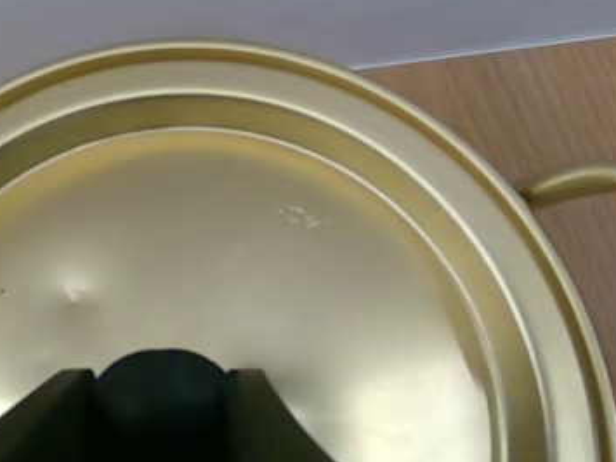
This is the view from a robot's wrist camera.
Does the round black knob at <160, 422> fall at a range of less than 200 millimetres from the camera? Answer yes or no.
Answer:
Yes.
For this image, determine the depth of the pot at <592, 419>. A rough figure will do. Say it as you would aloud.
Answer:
One hundred thirty-four millimetres.
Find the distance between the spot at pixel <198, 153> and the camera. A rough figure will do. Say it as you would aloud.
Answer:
One hundred forty-six millimetres.
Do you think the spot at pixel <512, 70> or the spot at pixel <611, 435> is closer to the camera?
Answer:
The spot at pixel <611, 435>.
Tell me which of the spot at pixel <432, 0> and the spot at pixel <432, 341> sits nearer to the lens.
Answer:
The spot at pixel <432, 341>.
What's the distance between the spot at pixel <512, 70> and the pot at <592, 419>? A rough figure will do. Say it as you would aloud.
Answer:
One hundred thirty-seven millimetres.
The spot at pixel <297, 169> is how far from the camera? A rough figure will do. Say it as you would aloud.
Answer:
One hundred forty-seven millimetres.
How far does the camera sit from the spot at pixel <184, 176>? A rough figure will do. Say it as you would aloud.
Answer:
One hundred forty-five millimetres.
